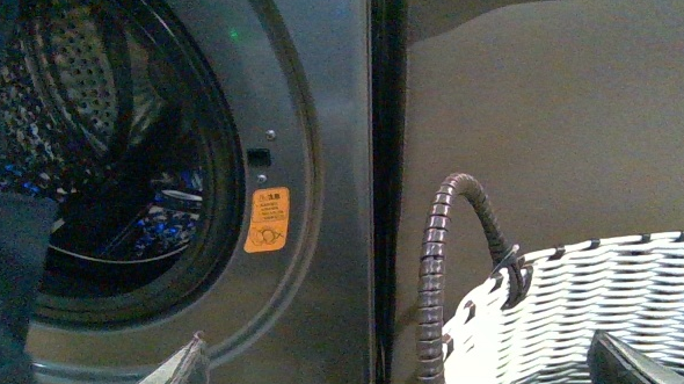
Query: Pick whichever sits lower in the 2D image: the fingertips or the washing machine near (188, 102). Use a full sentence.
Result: The fingertips are lower in the 2D image.
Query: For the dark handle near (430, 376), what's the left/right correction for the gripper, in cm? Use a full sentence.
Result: To line the gripper up with the dark handle near (430, 376), it needs to move 3 cm right.
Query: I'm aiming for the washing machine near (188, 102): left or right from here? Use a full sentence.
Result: With the gripper as reference, the washing machine near (188, 102) sits to the left.
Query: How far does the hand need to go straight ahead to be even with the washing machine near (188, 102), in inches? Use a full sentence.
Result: In the gripper's forward direction, the gap from the tips to the washing machine near (188, 102) measures 11 in.
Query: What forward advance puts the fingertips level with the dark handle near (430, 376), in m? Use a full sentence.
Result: The approach depth from the fingertips to the dark handle near (430, 376) is about 0.07 m.
